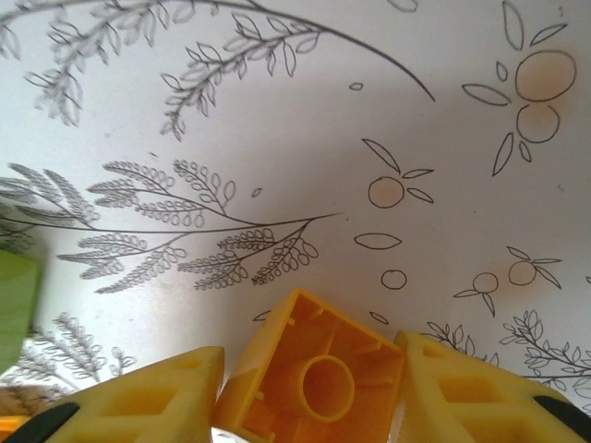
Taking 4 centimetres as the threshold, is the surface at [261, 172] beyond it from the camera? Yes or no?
Yes.
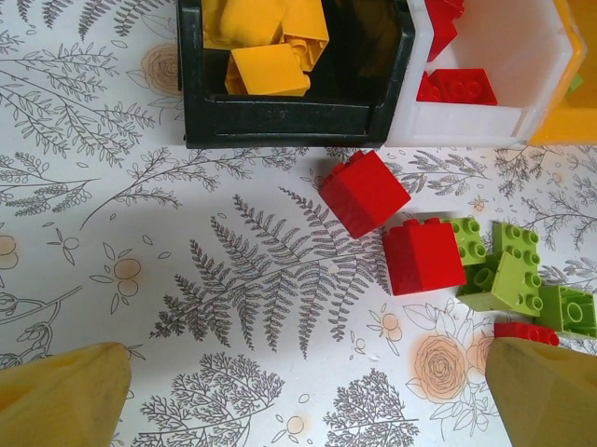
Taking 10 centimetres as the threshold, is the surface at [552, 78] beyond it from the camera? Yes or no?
Yes.
